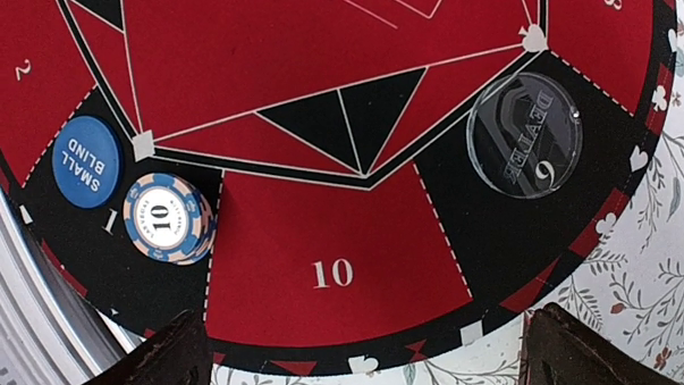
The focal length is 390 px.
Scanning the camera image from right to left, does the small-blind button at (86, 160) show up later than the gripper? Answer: Yes
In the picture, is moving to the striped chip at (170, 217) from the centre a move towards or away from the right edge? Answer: Away from
